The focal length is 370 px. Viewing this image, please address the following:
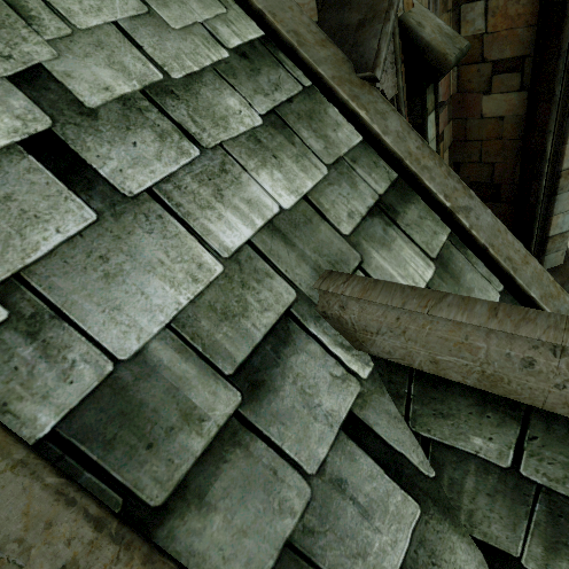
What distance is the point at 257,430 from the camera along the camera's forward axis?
2.23m

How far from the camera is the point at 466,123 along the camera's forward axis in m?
6.94

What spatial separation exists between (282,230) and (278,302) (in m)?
0.60

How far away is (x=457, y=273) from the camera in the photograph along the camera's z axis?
139 inches

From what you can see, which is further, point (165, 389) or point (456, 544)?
point (456, 544)

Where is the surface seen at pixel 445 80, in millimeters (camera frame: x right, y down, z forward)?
(2867, -3601, 6360)

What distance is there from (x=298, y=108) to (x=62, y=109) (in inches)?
73.7

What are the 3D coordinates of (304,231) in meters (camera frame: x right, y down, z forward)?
(0.17, -0.42, 2.93)

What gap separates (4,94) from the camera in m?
2.34

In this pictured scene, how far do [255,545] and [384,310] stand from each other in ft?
5.13

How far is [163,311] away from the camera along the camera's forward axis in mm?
2260

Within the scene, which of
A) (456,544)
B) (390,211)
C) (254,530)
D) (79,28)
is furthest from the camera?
(390,211)

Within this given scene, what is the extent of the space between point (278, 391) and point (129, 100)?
2.26 meters

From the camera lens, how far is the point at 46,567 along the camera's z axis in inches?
62.1

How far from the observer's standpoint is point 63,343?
1998 mm

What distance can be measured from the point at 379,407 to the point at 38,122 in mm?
2902

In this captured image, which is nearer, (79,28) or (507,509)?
(507,509)

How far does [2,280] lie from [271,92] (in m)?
2.52

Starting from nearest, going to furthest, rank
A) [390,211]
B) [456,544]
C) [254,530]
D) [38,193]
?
[254,530]
[38,193]
[456,544]
[390,211]

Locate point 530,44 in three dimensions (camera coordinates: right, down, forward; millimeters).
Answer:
(3947, -3843, 5659)

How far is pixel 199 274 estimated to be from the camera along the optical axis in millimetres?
2435

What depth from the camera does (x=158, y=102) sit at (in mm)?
2796

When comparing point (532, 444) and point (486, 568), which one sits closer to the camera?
point (532, 444)
